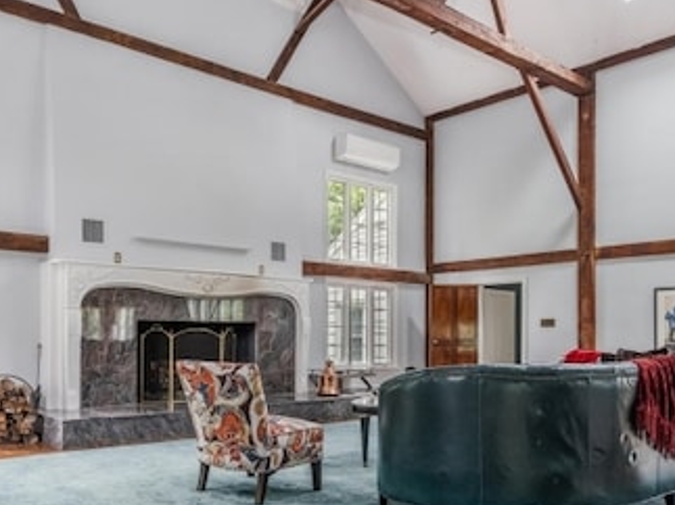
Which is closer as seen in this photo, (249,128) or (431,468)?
(431,468)

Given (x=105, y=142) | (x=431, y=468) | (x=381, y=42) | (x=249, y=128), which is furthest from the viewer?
(x=381, y=42)

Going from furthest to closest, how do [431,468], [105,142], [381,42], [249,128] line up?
[381,42], [249,128], [105,142], [431,468]

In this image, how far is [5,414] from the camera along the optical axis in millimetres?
5663

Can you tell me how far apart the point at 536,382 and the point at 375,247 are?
7.16 metres

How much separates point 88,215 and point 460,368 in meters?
4.68

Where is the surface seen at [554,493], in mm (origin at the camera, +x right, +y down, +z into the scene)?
(1059, 1188, 3237)

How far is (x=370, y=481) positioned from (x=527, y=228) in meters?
6.27

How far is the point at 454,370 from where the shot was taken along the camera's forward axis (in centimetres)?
330

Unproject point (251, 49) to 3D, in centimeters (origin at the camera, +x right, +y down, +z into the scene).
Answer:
(-111, -253, 861)

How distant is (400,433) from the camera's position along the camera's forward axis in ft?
11.4

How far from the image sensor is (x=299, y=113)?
9263 millimetres

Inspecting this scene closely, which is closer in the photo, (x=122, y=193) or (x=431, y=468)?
(x=431, y=468)

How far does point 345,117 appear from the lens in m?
9.92

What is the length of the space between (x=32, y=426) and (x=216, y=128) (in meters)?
3.93

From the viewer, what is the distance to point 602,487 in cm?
336

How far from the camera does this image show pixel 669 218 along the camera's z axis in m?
8.42

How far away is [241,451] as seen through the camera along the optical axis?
3.79 metres

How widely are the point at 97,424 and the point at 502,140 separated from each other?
7.14 metres

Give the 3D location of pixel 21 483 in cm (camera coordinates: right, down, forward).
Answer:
(-211, 154, 413)

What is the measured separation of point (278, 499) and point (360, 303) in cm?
631

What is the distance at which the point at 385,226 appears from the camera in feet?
34.6
